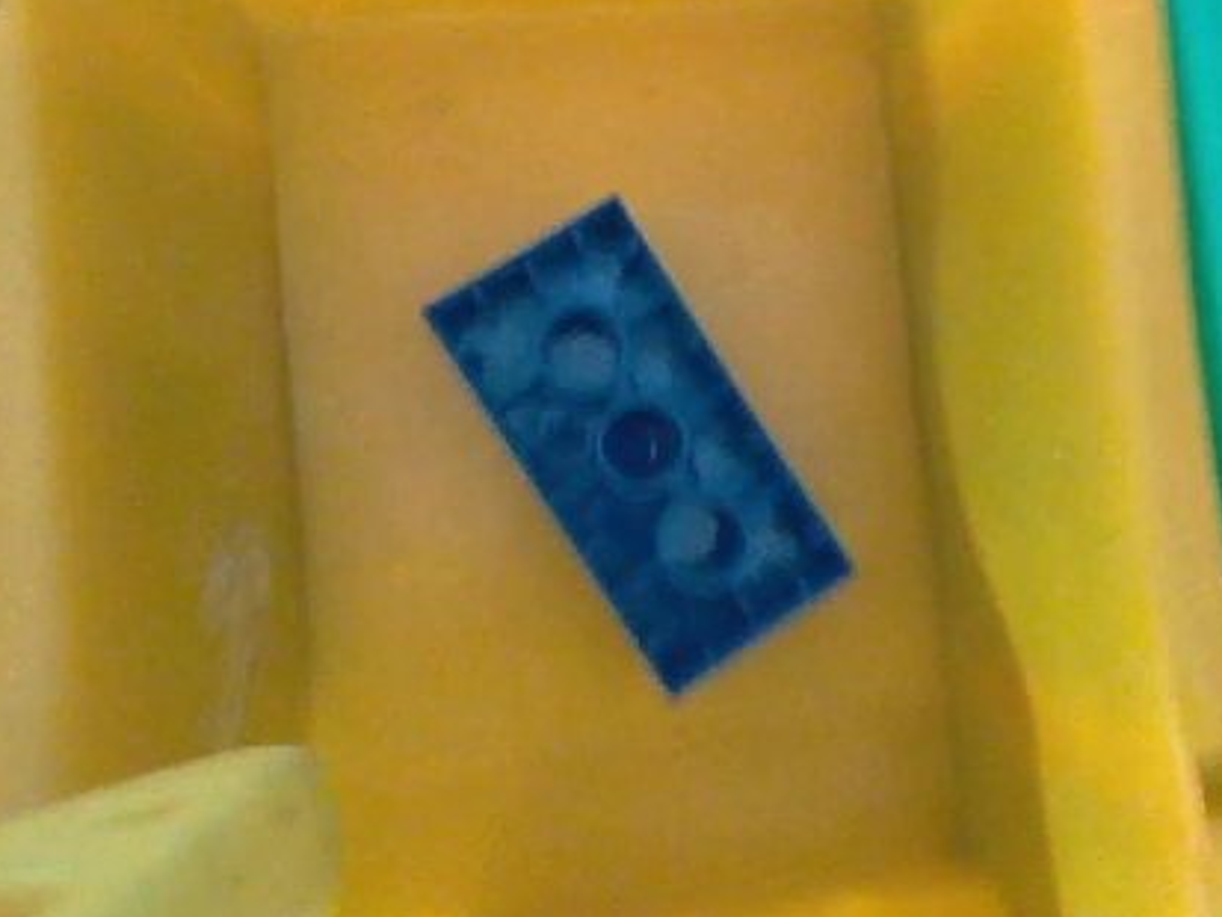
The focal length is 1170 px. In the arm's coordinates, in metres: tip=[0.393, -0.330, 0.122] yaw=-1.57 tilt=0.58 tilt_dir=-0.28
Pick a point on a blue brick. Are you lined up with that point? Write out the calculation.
Blue brick: at (637, 442)
Where the gripper would land: (689, 675)
Error right in the picture ≈ -0.007 m
Error up in the picture ≈ 0.032 m
Picture right, in the arm's axes = (cos(yaw), sin(yaw)) = (cos(-1.57), sin(-1.57)) = (0.001, -1.000)
Picture up, in the arm's axes = (-sin(yaw), cos(yaw)) = (1.000, 0.001)
Move = error right * picture right + error up * picture up = -0.007 * (0.001, -1.000) + 0.032 * (1.000, 0.001) = (0.032, 0.007) m
New position = tip + move = (0.393, -0.330) + (0.032, 0.007) = (0.425, -0.323) m
Distance to move = sqrt(0.032^2 + 0.007^2) = 0.033 m
Lined up (within 0.02 m)? 0.033 >= 0.02, so no
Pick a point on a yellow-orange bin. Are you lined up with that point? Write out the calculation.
Yellow-orange bin: at (998, 335)
Where the gripper would land: (689, 675)
Error right in the picture ≈ 0.038 m
Error up in the picture ≈ 0.045 m
Picture right, in the arm's axes = (cos(yaw), sin(yaw)) = (cos(-1.57), sin(-1.57)) = (0.001, -1.000)
Picture up, in the arm's axes = (-sin(yaw), cos(yaw)) = (1.000, 0.001)
Move = error right * picture right + error up * picture up = 0.038 * (0.001, -1.000) + 0.045 * (1.000, 0.001) = (0.045, -0.038) m
New position = tip + move = (0.393, -0.330) + (0.045, -0.038) = (0.438, -0.368) m
Distance to move = sqrt(0.045^2 + (-0.038)^2) = 0.059 m
Lined up (within 0.02 m)? 0.059 >= 0.02, so no
